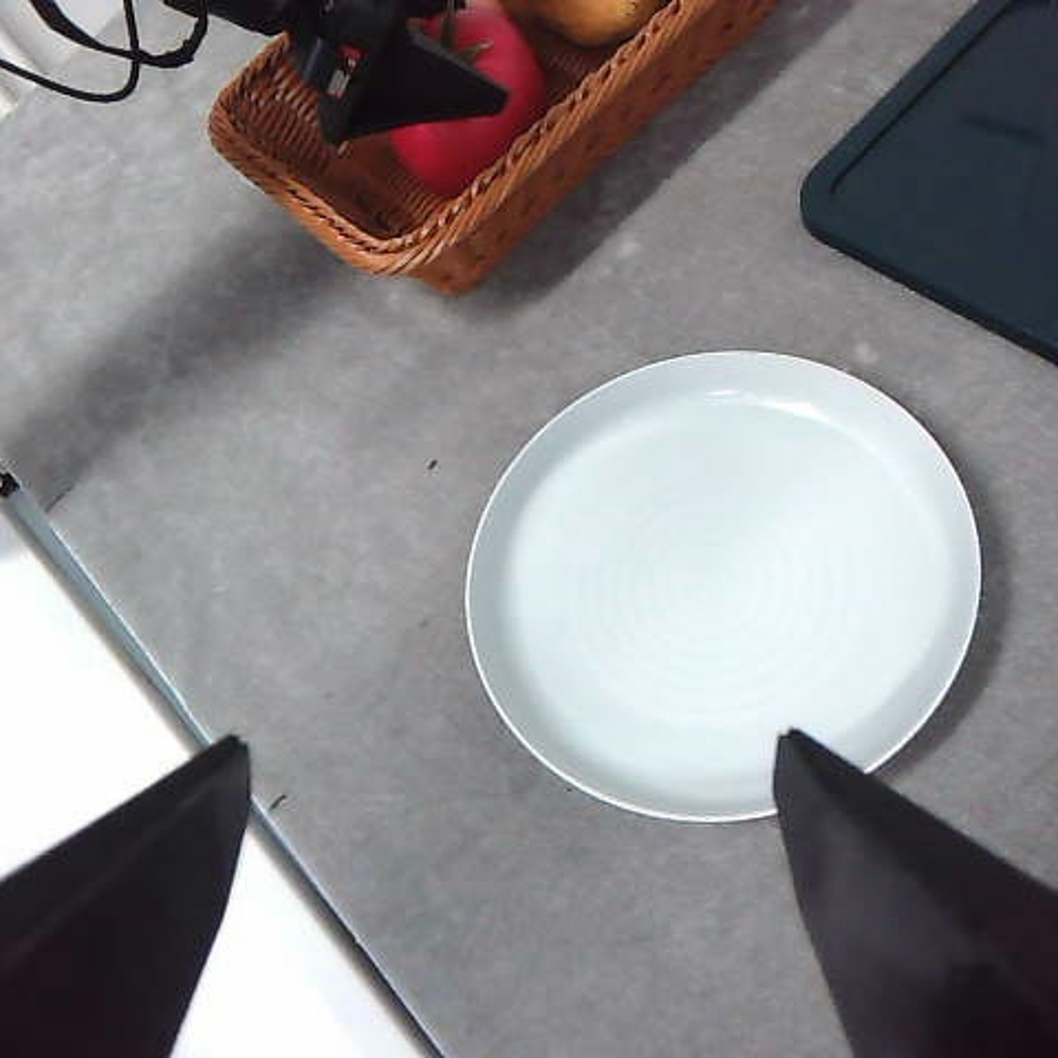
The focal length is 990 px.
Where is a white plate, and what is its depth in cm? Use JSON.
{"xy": [726, 578], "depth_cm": 37.7}
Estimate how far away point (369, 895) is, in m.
0.375
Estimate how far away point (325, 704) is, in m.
0.417
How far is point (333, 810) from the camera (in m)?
0.394
